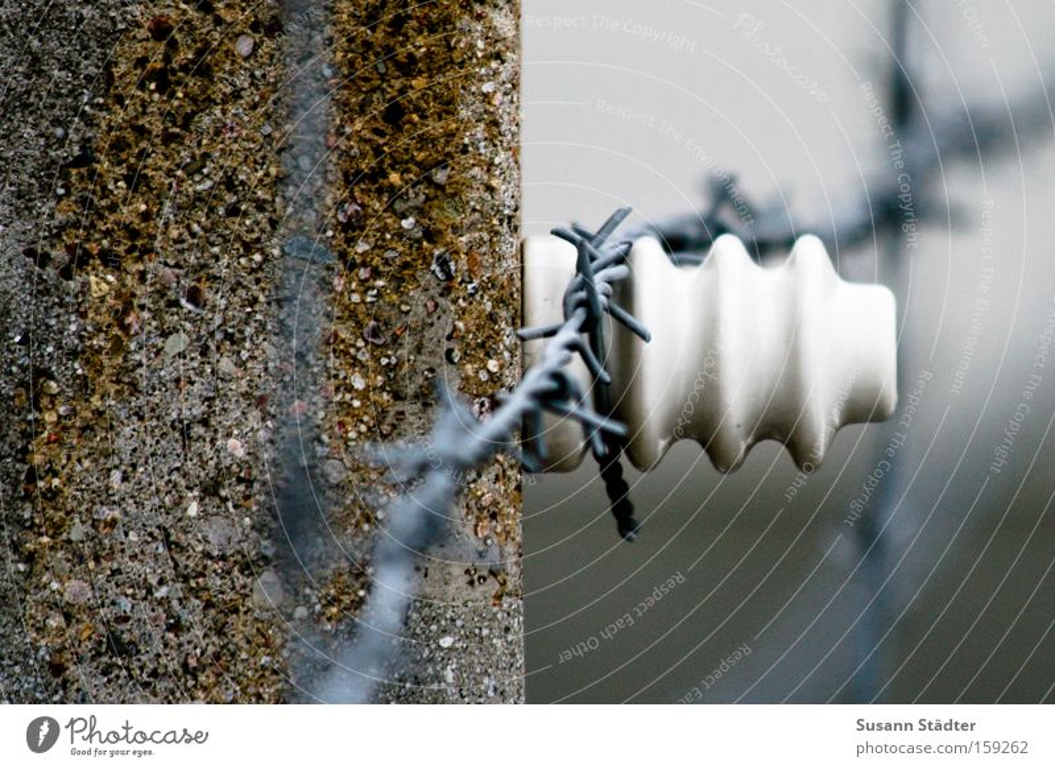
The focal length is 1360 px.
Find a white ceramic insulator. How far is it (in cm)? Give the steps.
Pixel: (727, 351)
Edge pixels: (526, 343), (896, 362)
Apparent size = sqrt((896 - 526)^2 + (362 - 343)^2) = 370 px
True size ≈ 8.0 cm
Depth = focal length * true size / apparent size = 1360 * 8.0 / 370 = 29.4 cm
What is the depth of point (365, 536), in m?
0.266
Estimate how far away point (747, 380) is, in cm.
29.4
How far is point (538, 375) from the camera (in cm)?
26.7
